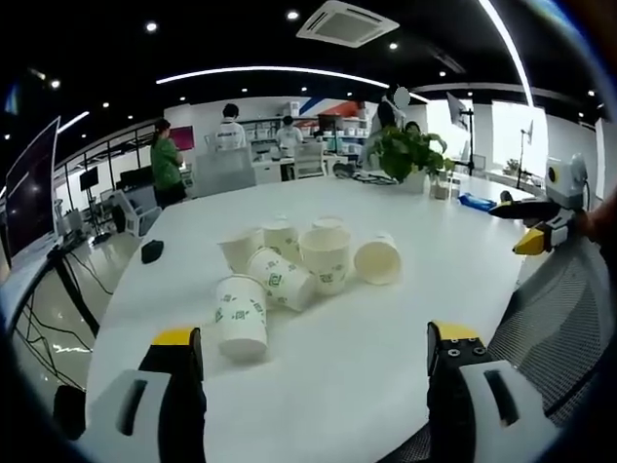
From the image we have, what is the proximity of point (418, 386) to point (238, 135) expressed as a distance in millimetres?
2449

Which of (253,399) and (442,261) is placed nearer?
(253,399)

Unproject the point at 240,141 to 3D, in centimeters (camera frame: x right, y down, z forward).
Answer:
(-77.0, -100.6, 209.0)

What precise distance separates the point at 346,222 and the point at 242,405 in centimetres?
39.5

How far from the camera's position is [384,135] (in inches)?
31.62

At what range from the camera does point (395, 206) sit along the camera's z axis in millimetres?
541

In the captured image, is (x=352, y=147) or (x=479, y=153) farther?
(x=352, y=147)

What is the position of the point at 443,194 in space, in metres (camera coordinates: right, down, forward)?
(0.496, -0.138, 0.636)

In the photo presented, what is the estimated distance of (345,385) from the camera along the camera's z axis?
0.132m

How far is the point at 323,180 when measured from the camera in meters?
1.005

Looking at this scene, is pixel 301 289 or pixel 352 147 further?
pixel 352 147

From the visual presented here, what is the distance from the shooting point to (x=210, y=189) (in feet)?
4.730

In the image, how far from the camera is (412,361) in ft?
0.458

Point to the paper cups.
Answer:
[306,263]

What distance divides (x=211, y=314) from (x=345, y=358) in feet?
0.534

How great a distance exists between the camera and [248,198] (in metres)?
0.759

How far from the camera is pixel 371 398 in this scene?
4.60 inches

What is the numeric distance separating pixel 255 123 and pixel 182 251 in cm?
491.2
